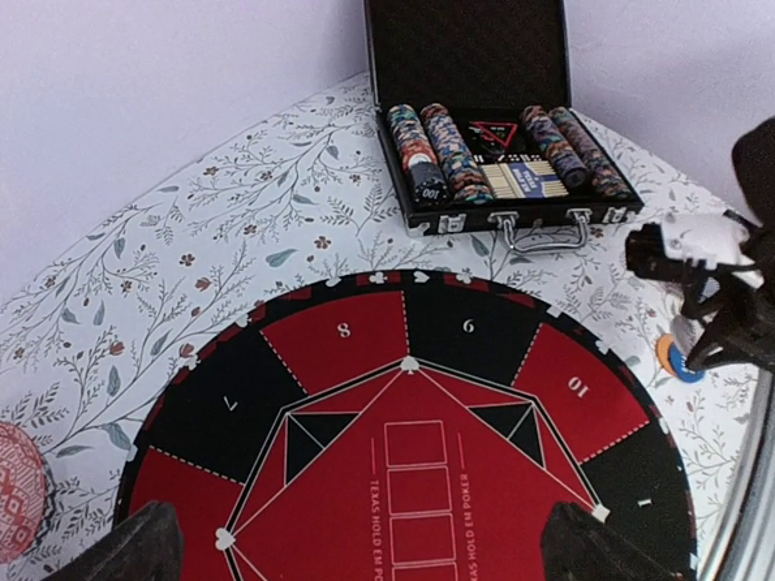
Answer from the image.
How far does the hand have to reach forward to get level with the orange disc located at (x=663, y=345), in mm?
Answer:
260 mm more.
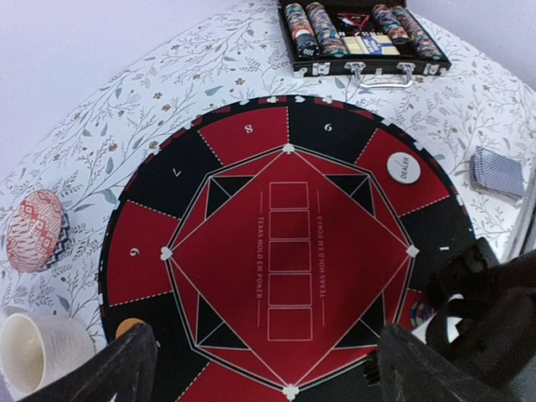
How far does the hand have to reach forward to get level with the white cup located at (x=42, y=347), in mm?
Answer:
49 mm more.
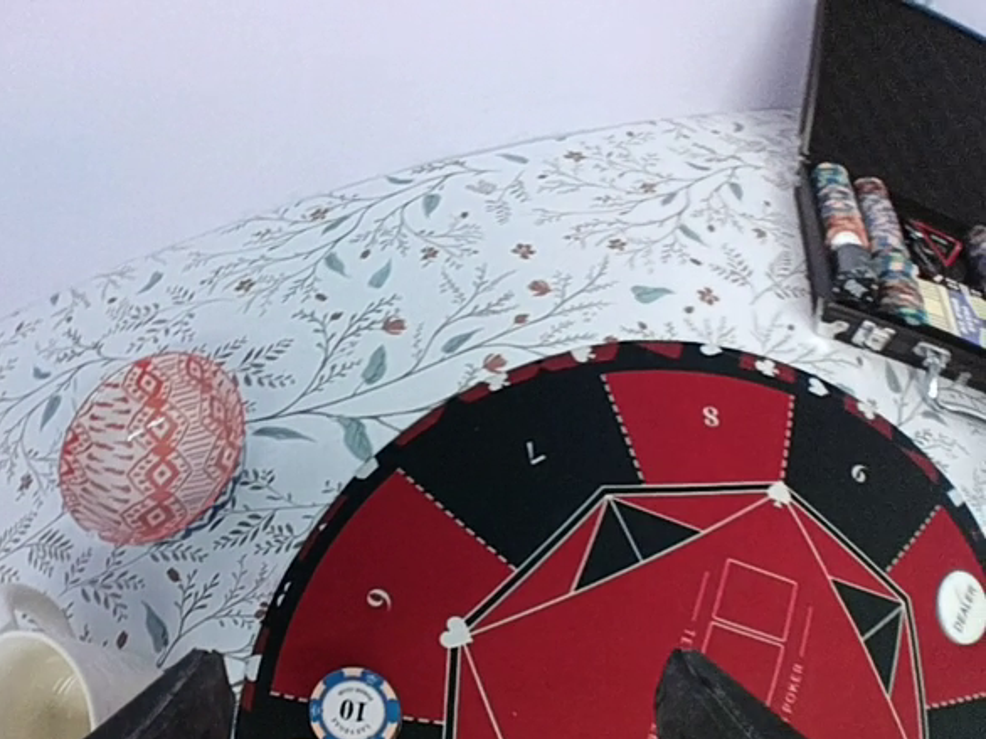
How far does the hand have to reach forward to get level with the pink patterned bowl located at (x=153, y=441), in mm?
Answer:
218 mm more.
